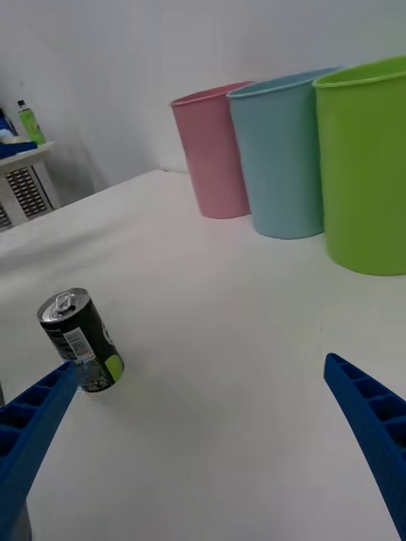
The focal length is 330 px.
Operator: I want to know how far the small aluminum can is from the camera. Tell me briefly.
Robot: The small aluminum can is at a depth of 319mm.
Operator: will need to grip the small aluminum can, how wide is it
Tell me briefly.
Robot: The small aluminum can is roughly 50mm across.
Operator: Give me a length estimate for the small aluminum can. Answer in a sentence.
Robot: From one end to the other, the small aluminum can is roughly 113mm.
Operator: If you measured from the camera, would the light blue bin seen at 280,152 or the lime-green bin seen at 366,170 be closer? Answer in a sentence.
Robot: Comparing the light blue bin seen at 280,152 with the lime-green bin seen at 366,170, the nearer to the camera is the lime-green bin.
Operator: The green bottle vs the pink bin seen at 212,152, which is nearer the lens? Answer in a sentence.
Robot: Comparing the green bottle with the pink bin seen at 212,152, the nearer to the camera is the pink bin.
